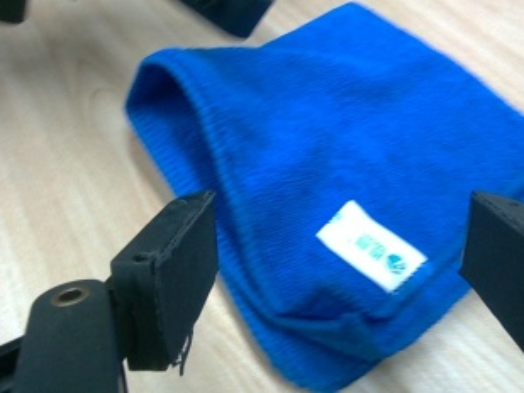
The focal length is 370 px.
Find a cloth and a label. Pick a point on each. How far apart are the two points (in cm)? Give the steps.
Cloth: at (340, 139), depth ~ 16.4 cm
Label: at (370, 244), depth ~ 13.7 cm
Offset across the image ~ 4.4 cm
Depth offset = 16.4 - 13.7 = 2.7 cm
Total distance = sqrt(offset across the image**2 + depth offset**2) = sqrt(4.4**2 + 2.7**2) = 5.2 cm
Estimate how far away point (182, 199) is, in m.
0.090
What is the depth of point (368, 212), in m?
0.145
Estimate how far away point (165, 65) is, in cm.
15.0
